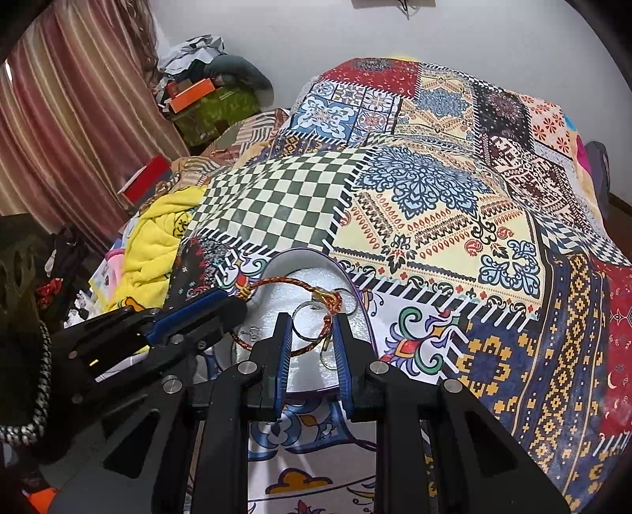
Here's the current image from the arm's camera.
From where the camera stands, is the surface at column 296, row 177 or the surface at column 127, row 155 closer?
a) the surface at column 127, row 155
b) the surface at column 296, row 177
b
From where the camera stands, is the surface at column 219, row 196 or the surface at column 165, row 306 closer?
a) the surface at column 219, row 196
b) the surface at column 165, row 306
b
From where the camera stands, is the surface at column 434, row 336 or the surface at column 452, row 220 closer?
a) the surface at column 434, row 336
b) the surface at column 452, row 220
a
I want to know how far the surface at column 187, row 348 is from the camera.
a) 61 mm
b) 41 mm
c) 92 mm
c
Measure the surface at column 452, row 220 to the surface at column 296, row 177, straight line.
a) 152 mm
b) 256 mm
a
